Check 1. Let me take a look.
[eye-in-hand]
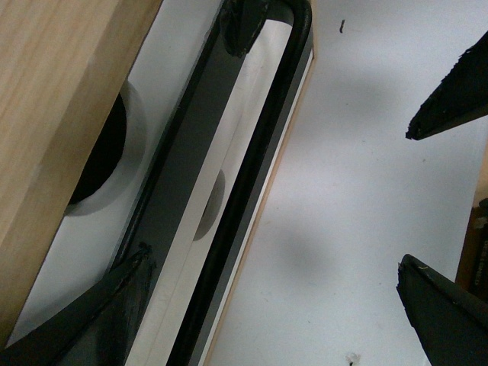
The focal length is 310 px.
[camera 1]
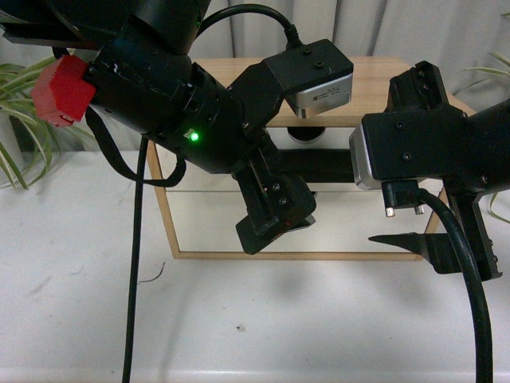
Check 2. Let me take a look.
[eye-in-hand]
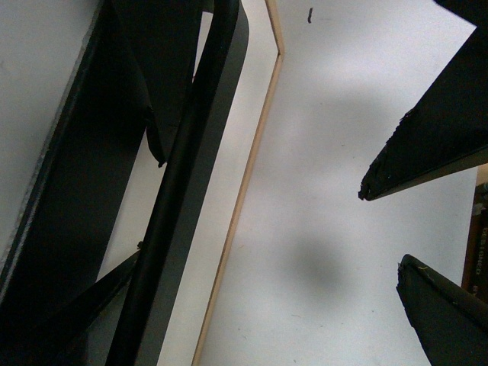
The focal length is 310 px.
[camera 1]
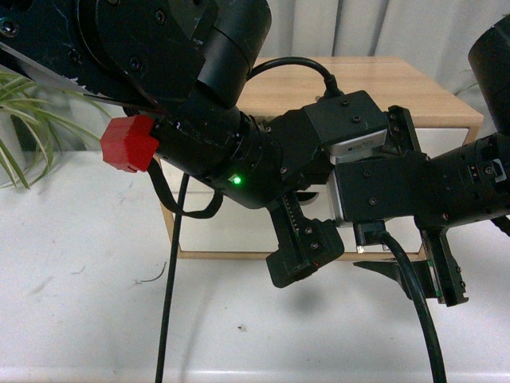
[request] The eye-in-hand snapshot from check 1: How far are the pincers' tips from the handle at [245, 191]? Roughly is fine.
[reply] ~30 millimeters
